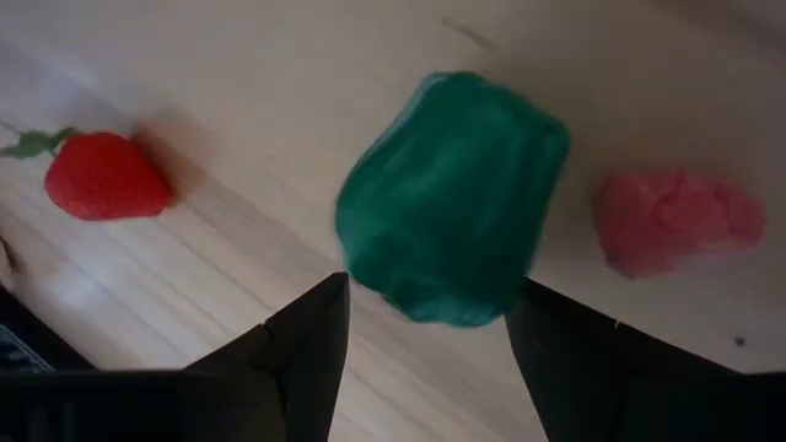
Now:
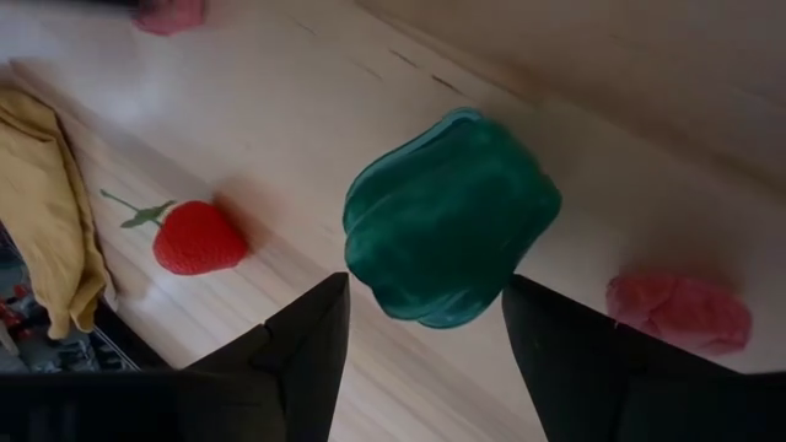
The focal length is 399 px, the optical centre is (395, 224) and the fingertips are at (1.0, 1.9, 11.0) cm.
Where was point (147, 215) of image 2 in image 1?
[37, 142]
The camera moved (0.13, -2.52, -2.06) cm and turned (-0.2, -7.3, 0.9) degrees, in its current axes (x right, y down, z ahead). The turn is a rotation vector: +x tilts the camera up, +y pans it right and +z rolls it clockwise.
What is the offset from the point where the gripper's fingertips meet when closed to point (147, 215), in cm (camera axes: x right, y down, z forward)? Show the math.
Same point in image 1: (37, 142)
Lens distortion: small
With the camera's turn undone = (37, 142) rotated by (0.2, 7.3, -0.9) degrees = (118, 153)
Shift in y = 153 - 215 = -62 px
Pixels from centre = 153 - 224 = -71 px
Depth = (focal length * move down - pixels from centre * move ahead) / shift = (399 * (-2.52) - (-71) * (-2.06)) / (-62) = (-1005.48 - 146.26) / (-62) = -1151.74 / (-62) = 18.6 cm
Right of the camera = (x - centre x) * depth / focal length = (147 - 395) * 18.6 / 399 = -11.6 cm
Down from the camera = (y - centre y) * depth / focal length = (215 - 224) * 18.6 / 399 = -0.4 cm
From the fingertips = (right, down, depth) - fingertips = (-11.6, -0.4, 18.6) - (1.0, 1.9, 11.0) = (-12.6, -2.3, 7.6) cm
If I closed now, would that point be between the fingertips? no
